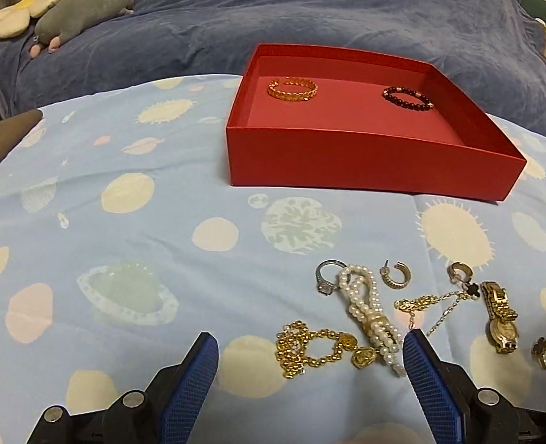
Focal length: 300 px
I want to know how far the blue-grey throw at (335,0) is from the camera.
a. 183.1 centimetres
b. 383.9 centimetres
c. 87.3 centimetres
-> c
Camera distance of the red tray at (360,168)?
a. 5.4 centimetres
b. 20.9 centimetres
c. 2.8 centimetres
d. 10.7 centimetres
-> b
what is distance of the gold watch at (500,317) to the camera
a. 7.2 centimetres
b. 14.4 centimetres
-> b
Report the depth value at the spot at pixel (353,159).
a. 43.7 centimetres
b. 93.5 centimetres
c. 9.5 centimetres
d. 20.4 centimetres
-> d
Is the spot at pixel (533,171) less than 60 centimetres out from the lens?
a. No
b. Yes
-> b
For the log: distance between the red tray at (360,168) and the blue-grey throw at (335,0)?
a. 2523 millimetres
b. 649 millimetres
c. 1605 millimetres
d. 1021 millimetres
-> d
